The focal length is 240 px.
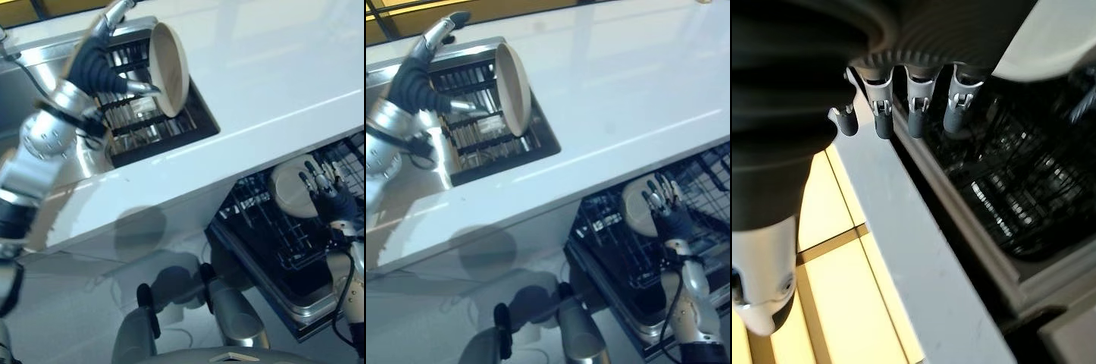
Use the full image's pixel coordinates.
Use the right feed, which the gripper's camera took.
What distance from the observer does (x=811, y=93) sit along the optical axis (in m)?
0.049

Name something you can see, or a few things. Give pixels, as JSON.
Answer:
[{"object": "plate", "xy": [1063, 39]}, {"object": "black wire rack", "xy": [1034, 174]}]

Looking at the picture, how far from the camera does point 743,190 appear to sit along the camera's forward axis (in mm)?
49

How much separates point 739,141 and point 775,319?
63 mm

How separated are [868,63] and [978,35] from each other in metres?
0.032

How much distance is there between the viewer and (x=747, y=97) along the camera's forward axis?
0.041m

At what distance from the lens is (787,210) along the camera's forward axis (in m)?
0.059

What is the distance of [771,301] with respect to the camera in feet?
0.229

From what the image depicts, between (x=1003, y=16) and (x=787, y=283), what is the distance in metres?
0.099

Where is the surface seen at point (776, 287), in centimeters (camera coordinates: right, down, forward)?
(-4.2, 3.3, 6.9)

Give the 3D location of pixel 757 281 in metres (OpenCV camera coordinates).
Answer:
(-0.045, 0.029, 0.064)

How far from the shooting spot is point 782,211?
59 mm

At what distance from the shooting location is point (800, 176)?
0.189 ft

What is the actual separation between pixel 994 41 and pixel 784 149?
6.8 centimetres

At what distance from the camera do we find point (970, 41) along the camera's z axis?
75mm

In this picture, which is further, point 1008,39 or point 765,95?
point 1008,39

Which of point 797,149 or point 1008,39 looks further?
point 1008,39
